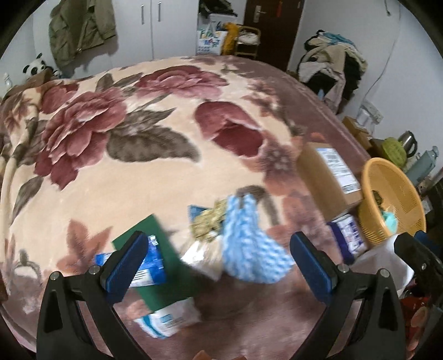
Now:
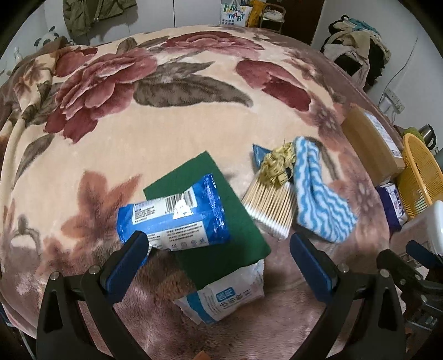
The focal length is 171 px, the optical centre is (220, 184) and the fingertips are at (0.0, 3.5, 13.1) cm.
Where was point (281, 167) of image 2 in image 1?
[205, 228]
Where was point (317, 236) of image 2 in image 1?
[242, 280]
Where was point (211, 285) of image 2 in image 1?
[158, 311]
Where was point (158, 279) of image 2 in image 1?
[126, 305]
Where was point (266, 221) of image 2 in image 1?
[199, 268]
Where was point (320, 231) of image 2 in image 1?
[244, 277]
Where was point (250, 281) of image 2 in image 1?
[183, 311]
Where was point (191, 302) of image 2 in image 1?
[146, 321]
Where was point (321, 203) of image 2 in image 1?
[246, 254]
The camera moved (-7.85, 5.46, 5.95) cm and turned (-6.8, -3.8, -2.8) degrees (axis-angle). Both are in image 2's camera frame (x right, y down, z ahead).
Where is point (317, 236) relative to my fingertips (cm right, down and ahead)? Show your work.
Match in image 1: (242, 280)
Lens distortion: too large to triangulate
Depth by eye ~ 20.8 cm
Right of the camera ~ 13.8 cm
Down from the camera ~ 7.3 cm
From the fingertips = (right, down, depth) - fingertips = (13.8, 7.3, 20.8) - (0.0, 3.5, 13.1) = (13.8, 3.8, 7.7) cm
Between the fingers? no
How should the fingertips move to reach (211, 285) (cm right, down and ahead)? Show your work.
Match in image 1: (158, 311)
Lens distortion: too large to triangulate
Depth by eye ~ 15.7 cm
Right of the camera ~ -1.0 cm
Down from the camera ~ 10.6 cm
From the fingertips = (right, down, depth) - fingertips = (-1.0, 10.6, 15.7) - (0.0, 3.5, 13.1) = (-1.0, 7.1, 2.6) cm
Between the fingers? no
